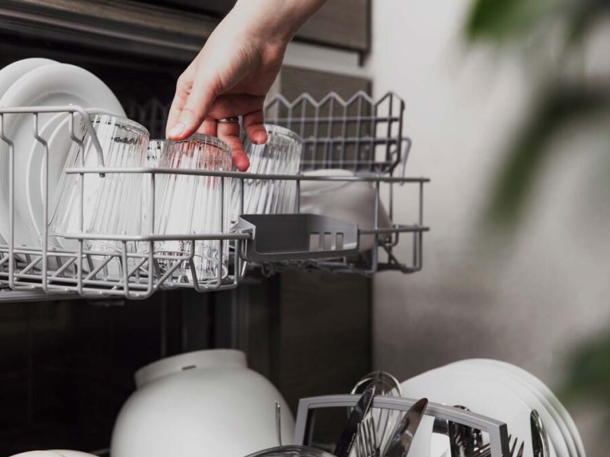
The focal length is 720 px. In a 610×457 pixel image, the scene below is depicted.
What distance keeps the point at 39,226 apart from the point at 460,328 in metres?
0.67

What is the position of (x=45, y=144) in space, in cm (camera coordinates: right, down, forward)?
(-18, -6, 51)

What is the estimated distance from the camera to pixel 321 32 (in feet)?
3.36

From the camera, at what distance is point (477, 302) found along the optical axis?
1056mm

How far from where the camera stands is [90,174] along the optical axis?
547 millimetres

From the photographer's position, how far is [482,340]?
1049mm

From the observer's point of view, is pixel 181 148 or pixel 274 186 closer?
pixel 181 148

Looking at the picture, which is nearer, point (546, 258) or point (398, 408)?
point (398, 408)

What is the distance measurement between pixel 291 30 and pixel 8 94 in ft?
0.81

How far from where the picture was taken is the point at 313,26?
1012mm

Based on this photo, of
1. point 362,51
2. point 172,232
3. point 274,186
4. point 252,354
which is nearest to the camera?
point 172,232

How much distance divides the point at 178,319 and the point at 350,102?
37cm

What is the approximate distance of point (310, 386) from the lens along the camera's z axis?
1021 millimetres

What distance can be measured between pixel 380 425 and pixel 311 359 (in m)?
0.32

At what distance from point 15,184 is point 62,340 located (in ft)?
1.03

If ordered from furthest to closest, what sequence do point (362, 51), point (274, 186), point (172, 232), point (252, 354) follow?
point (362, 51), point (252, 354), point (274, 186), point (172, 232)

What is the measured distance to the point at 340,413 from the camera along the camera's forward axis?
3.57 ft

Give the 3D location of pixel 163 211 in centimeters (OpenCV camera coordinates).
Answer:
(-11, -1, 55)

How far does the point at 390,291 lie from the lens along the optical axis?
1.13m

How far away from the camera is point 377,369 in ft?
3.77

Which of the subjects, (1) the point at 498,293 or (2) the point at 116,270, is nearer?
(2) the point at 116,270

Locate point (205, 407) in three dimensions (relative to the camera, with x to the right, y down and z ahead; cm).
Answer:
(-9, 17, 68)

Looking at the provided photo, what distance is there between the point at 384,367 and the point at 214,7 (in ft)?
2.01
